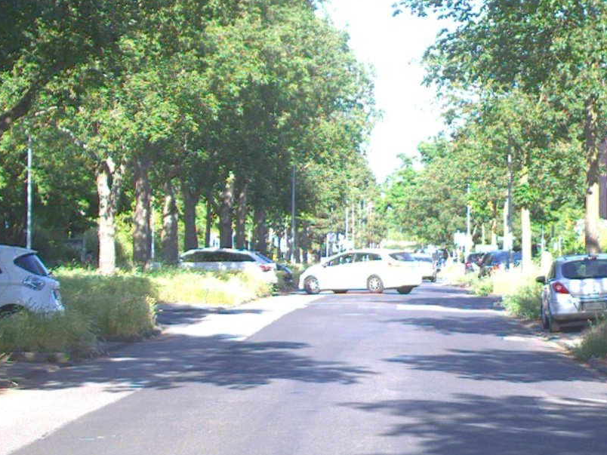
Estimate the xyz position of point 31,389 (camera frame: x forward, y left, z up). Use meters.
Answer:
(28.81, 3.02, -1.79)

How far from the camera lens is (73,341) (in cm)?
3531

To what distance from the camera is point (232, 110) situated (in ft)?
240

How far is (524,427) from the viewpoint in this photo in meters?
23.2

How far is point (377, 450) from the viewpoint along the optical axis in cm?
1941

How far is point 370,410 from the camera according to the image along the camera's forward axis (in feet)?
79.8

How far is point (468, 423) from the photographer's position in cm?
2312

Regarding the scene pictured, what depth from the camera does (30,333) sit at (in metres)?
34.8

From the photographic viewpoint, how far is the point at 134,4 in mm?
42520

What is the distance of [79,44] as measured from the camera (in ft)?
142
